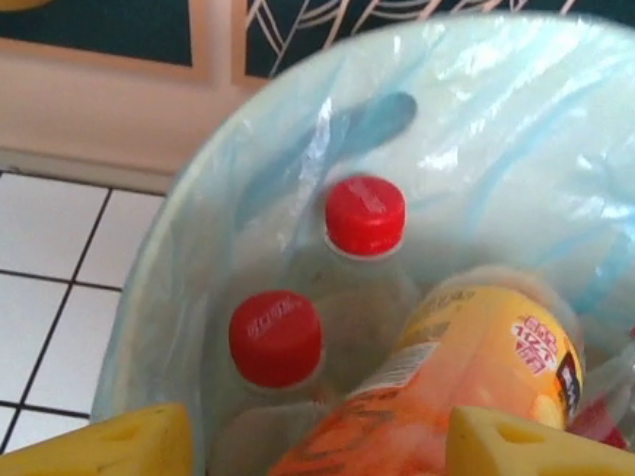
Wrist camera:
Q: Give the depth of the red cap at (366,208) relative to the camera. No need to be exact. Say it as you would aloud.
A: Twenty-one centimetres
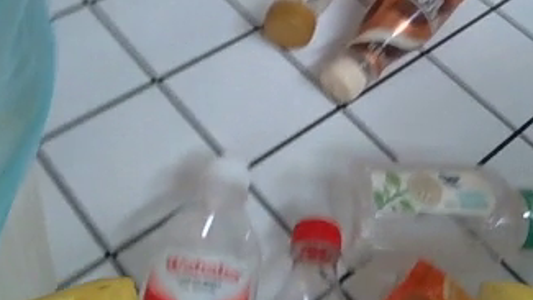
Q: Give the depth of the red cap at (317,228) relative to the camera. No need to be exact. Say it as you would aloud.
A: Thirty-eight centimetres
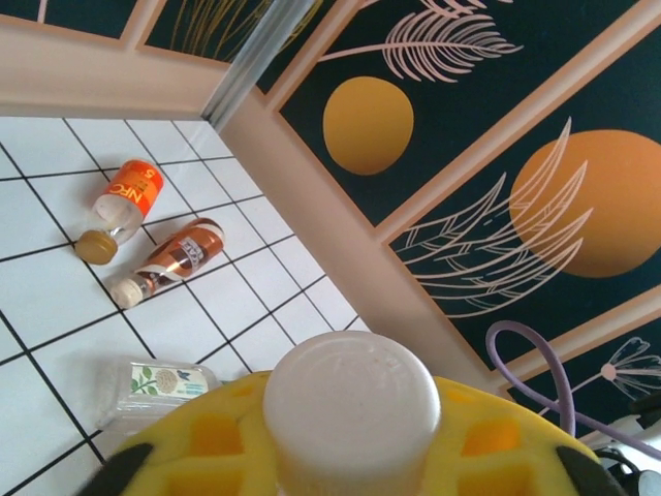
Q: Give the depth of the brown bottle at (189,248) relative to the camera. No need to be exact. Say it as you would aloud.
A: Fifty-two centimetres
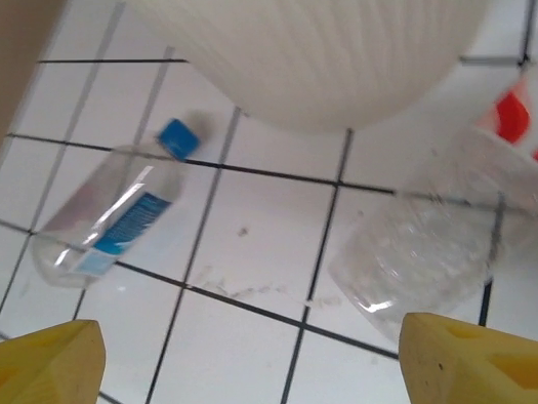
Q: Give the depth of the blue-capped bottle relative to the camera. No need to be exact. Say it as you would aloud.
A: Thirty-one centimetres
